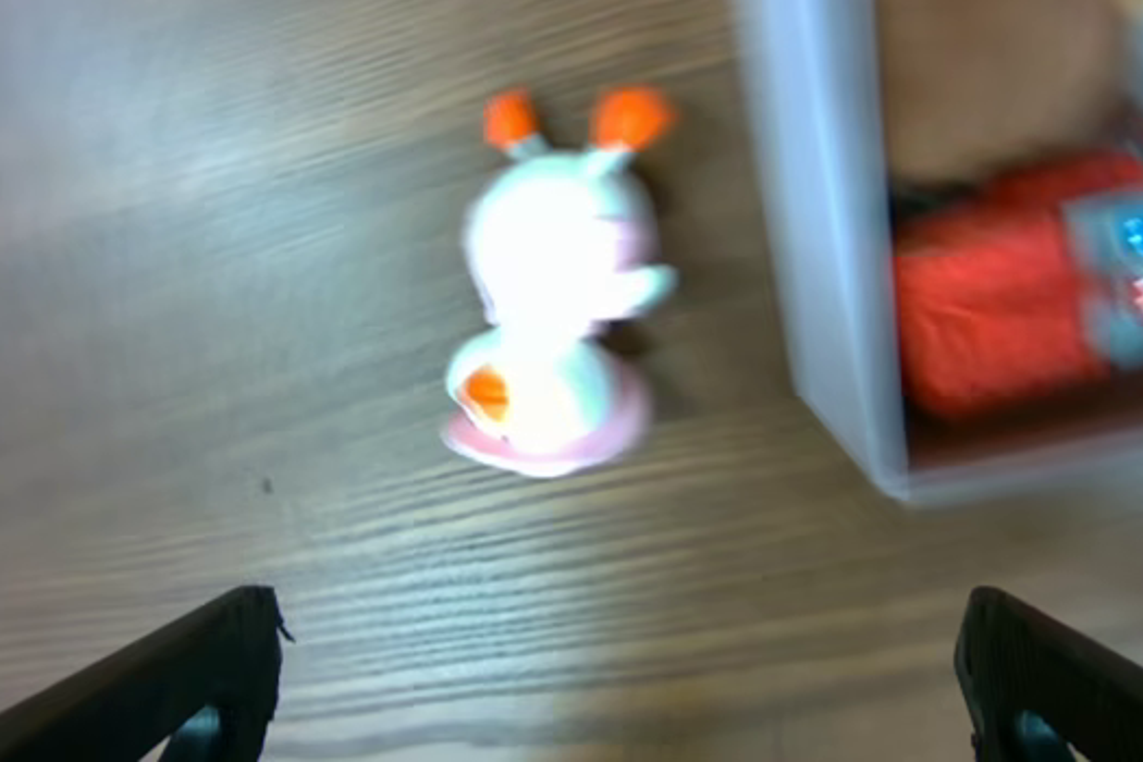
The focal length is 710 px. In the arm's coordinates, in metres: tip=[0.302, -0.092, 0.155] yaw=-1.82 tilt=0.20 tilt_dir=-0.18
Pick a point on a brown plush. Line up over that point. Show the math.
Brown plush: pixel (1002, 46)
Going straight down, the gripper lands at: (627, 362)
Error right in the picture: about 0.085 m
Error up in the picture: about 0.089 m
Picture right, in the arm's axes = (cos(yaw), sin(yaw)) = (cos(-1.82), sin(-1.82)) = (-0.247, -0.969)
Picture up, in the arm's axes = (-sin(yaw), cos(yaw)) = (0.969, -0.247)
Move = error right * picture right + error up * picture up = 0.085 * (-0.247, -0.969) + 0.089 * (0.969, -0.247) = (0.065, -0.104) m
Goal = tip + move = (0.302, -0.092) + (0.065, -0.104) = (0.367, -0.196) m
Distance to move = sqrt(0.065^2 + (-0.104)^2) = 0.123 m
Lined up before the move (within 0.02 m)? 0.123 >= 0.02, so no
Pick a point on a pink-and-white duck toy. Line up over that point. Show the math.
Pink-and-white duck toy: pixel (551, 399)
Going straight down, the gripper lands at: (627, 362)
Error right in the picture: about -0.022 m
Error up in the picture: about -0.006 m
Picture right, in the arm's axes = (cos(yaw), sin(yaw)) = (cos(-1.82), sin(-1.82)) = (-0.247, -0.969)
Picture up, in the arm's axes = (-sin(yaw), cos(yaw)) = (0.969, -0.247)
Move = error right * picture right + error up * picture up = -0.022 * (-0.247, -0.969) + (-0.006) * (0.969, -0.247) = (0.000, 0.023) m
Goal = tip + move = (0.302, -0.092) + (0.000, 0.023) = (0.302, -0.069) m
Distance to move = sqrt(0.000^2 + 0.023^2) = 0.023 m
Lined up before the move (within 0.02 m)? 0.023 >= 0.02, so no
